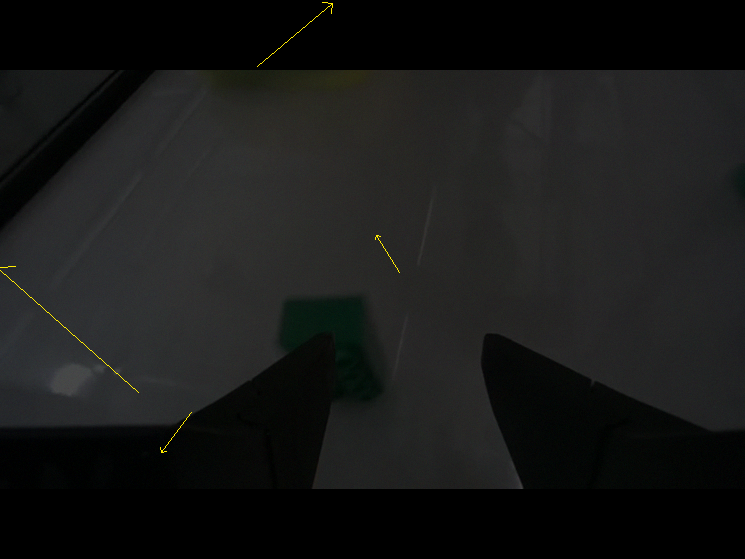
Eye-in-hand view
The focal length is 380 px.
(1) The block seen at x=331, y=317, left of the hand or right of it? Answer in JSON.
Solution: {"value": "left"}
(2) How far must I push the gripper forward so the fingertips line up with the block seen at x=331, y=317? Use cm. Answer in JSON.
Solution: {"value_cm": 2.6}
